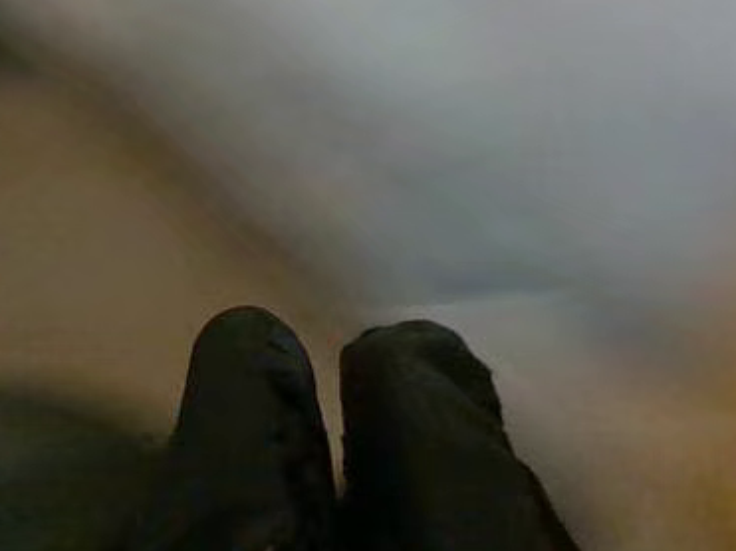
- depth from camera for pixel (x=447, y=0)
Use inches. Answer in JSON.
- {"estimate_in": 5}
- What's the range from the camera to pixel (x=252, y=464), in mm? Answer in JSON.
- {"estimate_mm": 65}
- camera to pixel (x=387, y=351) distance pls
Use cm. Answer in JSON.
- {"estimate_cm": 8}
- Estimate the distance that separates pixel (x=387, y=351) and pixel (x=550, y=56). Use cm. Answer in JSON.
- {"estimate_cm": 6}
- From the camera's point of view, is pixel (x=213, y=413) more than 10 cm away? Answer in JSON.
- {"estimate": false}
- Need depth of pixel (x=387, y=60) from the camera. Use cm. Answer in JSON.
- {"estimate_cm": 15}
